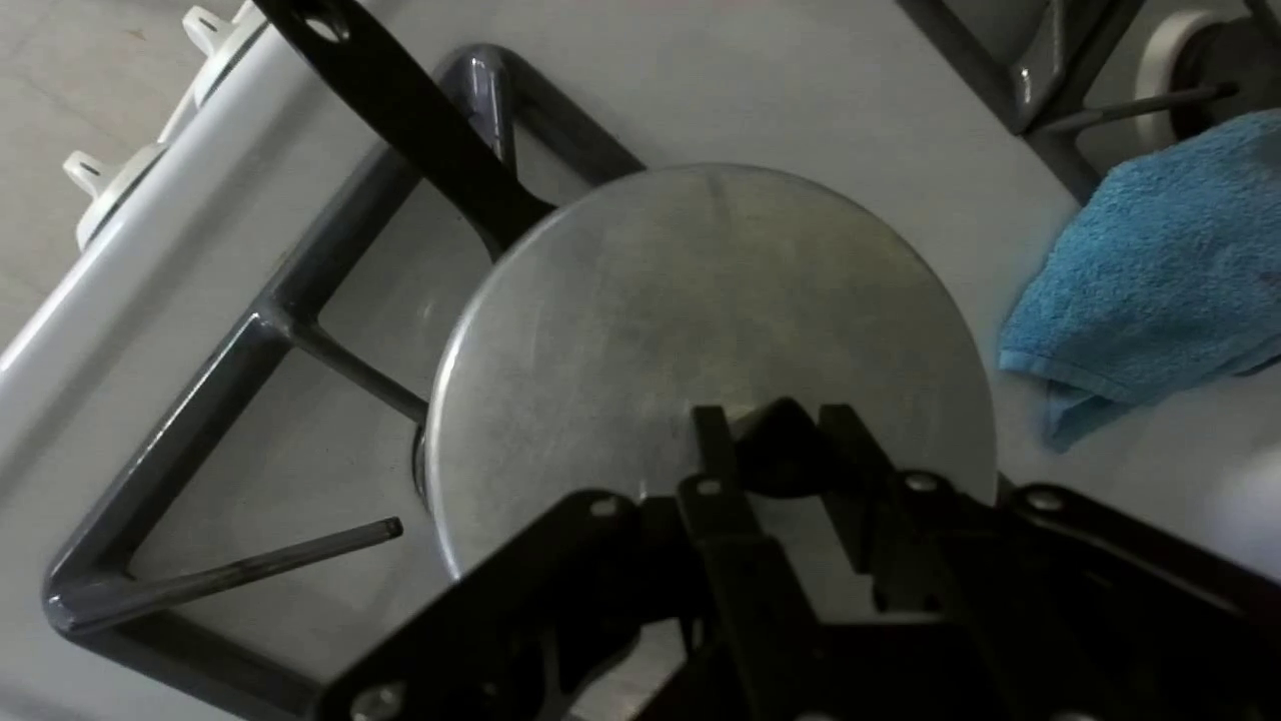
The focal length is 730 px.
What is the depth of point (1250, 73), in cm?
40.9
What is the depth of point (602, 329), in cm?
17.4
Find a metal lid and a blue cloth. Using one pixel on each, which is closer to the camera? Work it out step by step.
Metal lid: at (701, 299), depth: about 18.1 cm
Blue cloth: at (1152, 270), depth: about 35.3 cm
Depths: 18.1 < 35.3
Answer: metal lid
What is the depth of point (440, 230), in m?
0.293
